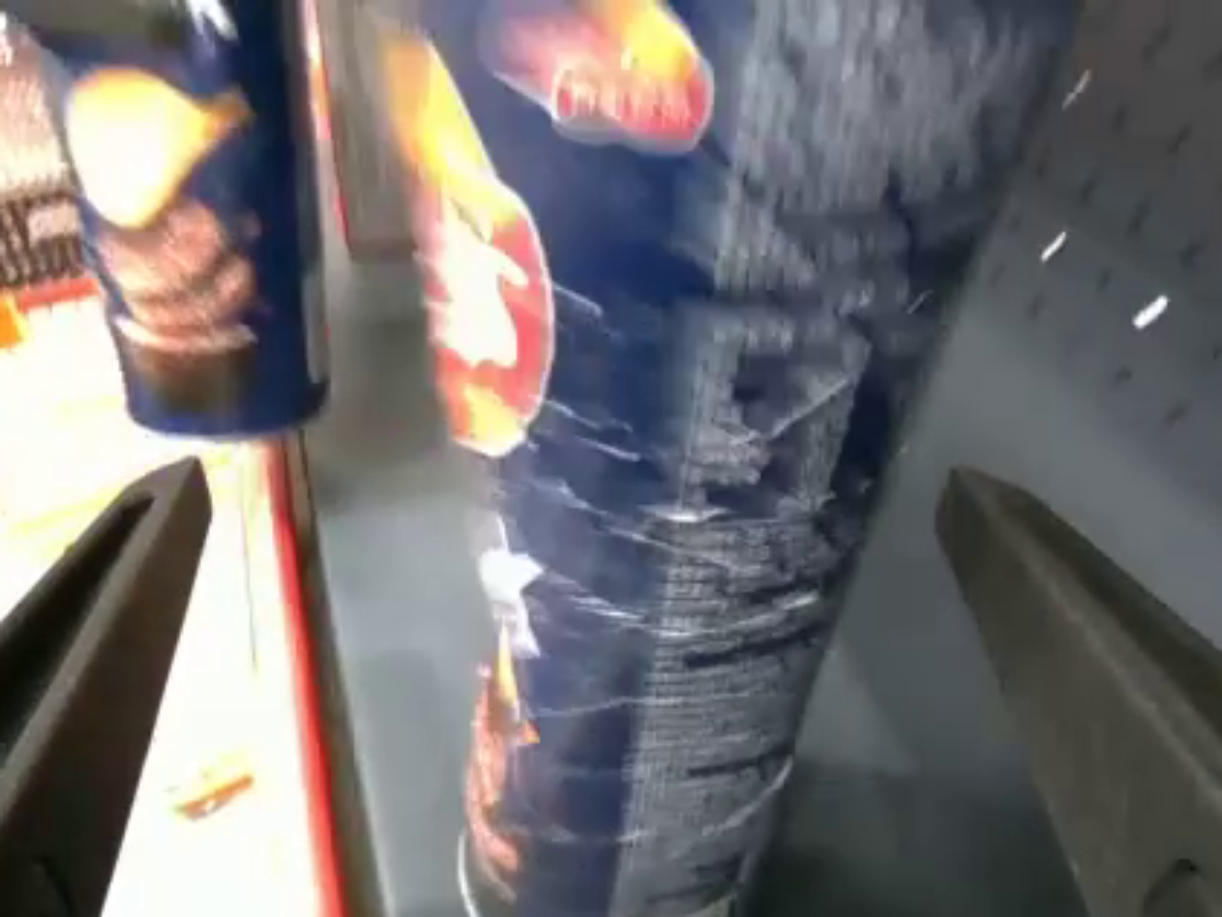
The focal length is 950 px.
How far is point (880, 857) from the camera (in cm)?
23.7
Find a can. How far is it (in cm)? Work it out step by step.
Position in the image: (178, 100)
Endpoints: (82, 223), (313, 205)
Apparent span = √((313 - 82)² + (223 - 205)²) = 232 px
Actual span ≈ 6.5 cm
Distance = focal length × actual span / apparent span = 950 × 6.5 / 232 = 26.6 cm
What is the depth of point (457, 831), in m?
0.241
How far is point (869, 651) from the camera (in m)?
0.284
